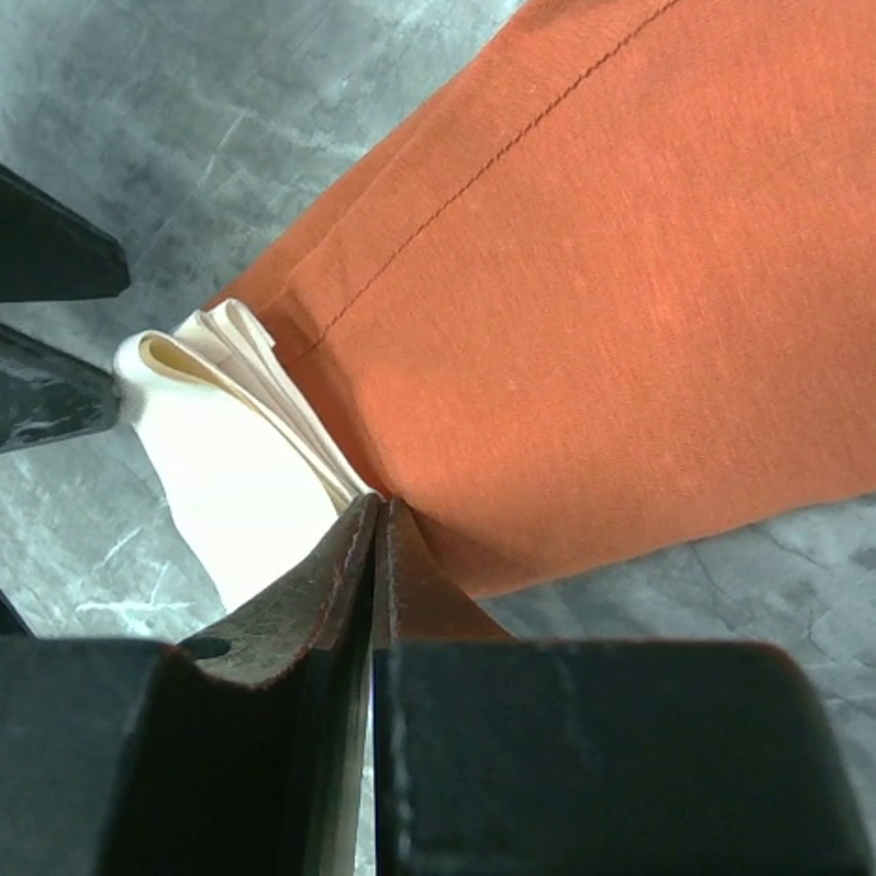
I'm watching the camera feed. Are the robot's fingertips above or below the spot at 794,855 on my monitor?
above
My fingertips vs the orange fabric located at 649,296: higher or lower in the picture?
lower
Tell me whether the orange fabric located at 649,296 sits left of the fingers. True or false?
false
